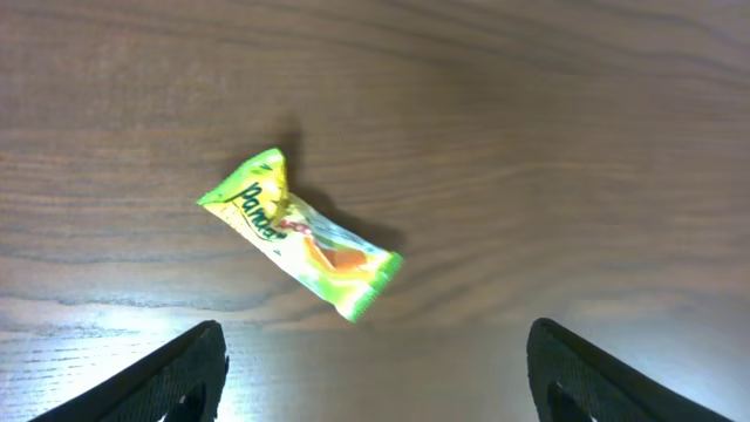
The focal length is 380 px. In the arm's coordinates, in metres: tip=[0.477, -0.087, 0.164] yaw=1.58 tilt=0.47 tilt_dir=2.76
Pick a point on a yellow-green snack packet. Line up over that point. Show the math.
Yellow-green snack packet: pixel (345, 269)
Where the gripper would land: (328, 265)
Gap right in the image ≈ 0.011 m
Gap up in the image ≈ -0.003 m
Image right, in the arm's axes = (cos(yaw), sin(yaw)) = (cos(1.58), sin(1.58)) = (-0.009, 1.000)
Image up, in the arm's axes = (-sin(yaw), cos(yaw)) = (-1.000, -0.009)
Move = gap right · image right + gap up · image up = 0.011 · (-0.009, 1.000) + (-0.003) · (-1.000, -0.009) = (0.003, 0.011) m
Target = tip + move = (0.477, -0.087) + (0.003, 0.011) = (0.480, -0.076) m
Distance to move = √(0.003² + 0.011²) = 0.011 m
Lined up to begin with (within 0.02 m)? 0.011 < 0.02, so yes
